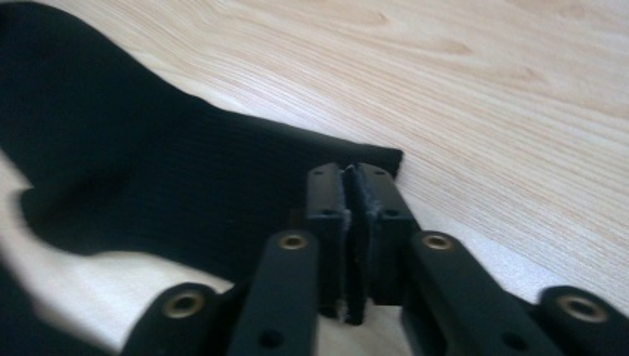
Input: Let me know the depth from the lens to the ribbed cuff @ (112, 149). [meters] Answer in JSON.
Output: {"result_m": 0.146}
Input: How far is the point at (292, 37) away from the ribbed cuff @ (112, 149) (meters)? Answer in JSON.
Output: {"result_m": 0.112}
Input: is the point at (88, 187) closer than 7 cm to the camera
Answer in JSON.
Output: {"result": false}
